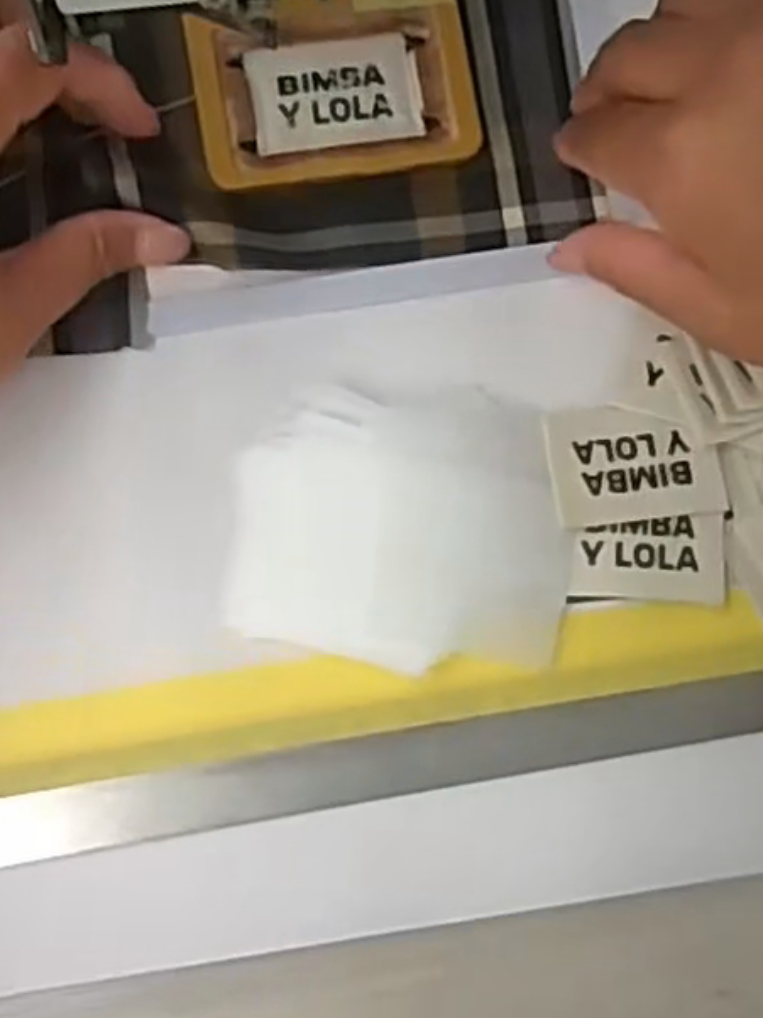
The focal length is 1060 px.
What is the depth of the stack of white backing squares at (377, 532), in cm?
30.0
